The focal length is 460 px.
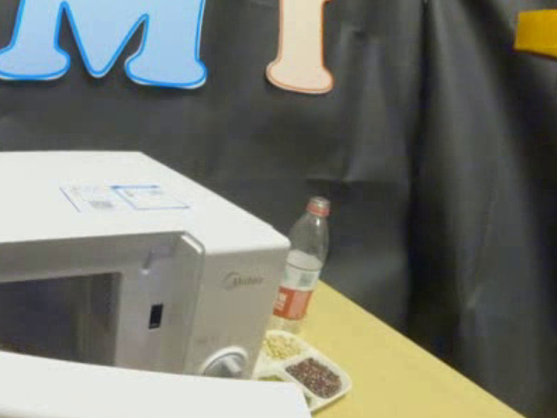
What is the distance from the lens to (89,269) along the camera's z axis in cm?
26.6

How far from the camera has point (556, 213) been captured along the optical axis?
0.928m

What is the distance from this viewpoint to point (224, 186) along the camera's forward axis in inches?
33.07

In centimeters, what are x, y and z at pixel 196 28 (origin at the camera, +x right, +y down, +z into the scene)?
(-12.6, -36.2, 72.4)

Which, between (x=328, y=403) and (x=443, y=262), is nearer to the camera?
(x=328, y=403)

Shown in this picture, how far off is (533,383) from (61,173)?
1.156 meters

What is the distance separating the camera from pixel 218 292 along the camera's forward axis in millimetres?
310

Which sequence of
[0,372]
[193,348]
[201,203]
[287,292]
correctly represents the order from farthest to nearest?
[287,292] > [201,203] > [193,348] > [0,372]

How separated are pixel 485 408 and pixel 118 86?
809 millimetres

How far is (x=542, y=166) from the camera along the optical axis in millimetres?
921

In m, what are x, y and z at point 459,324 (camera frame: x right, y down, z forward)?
(0.434, 0.284, 0.963)

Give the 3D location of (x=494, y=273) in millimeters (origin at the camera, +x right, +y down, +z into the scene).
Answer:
(509, 149, 952)

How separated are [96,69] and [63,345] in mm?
476

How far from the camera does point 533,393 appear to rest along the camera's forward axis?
934 millimetres

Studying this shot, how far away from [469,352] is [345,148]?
23.84 inches

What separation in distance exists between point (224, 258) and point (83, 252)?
9.4cm

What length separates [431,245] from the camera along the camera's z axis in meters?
1.015

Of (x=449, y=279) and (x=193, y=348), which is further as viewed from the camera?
(x=449, y=279)

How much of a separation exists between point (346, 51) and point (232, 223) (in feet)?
2.485

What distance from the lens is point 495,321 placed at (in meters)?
0.951

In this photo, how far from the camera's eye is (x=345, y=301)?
2.679 ft

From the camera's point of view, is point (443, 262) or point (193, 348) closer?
point (193, 348)

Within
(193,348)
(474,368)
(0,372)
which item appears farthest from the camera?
(474,368)
